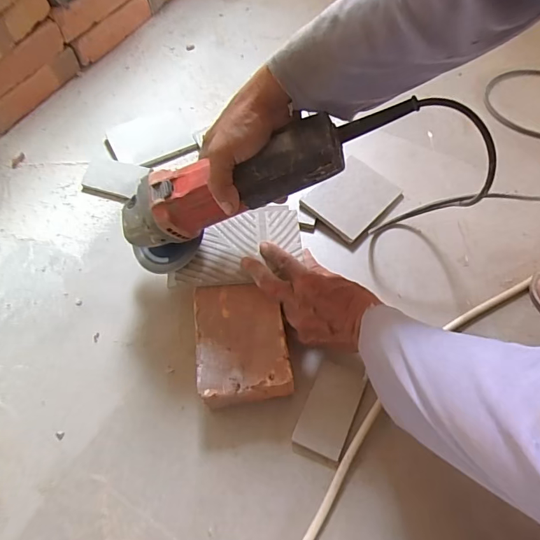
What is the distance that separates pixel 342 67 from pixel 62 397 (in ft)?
1.424

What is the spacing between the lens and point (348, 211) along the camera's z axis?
22.67 inches

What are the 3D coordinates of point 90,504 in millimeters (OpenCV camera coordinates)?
(-176, 229, 426)

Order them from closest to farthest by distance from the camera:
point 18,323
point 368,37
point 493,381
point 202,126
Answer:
1. point 493,381
2. point 368,37
3. point 18,323
4. point 202,126

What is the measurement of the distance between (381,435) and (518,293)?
24.4 centimetres

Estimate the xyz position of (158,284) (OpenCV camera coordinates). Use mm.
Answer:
(-138, 18, 536)

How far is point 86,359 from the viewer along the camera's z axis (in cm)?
49.5

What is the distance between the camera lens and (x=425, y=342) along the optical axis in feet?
1.040

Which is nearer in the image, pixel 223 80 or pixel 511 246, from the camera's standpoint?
pixel 511 246

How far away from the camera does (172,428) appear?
0.459 m

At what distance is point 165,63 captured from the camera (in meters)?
0.738

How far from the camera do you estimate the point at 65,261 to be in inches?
22.04

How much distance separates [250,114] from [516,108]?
1.957 ft

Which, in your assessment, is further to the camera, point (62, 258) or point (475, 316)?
point (62, 258)

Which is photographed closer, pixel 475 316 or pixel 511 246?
pixel 475 316

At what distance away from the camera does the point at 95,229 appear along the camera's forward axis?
1.913 ft

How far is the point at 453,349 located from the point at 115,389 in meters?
0.358

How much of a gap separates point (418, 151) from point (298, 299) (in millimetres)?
347

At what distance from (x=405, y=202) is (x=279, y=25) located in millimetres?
438

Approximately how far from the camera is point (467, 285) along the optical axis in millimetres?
529

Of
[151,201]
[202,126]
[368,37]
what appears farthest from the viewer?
[202,126]

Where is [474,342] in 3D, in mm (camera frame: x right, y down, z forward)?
(137, 49, 289)

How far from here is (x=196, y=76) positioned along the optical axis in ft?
2.376
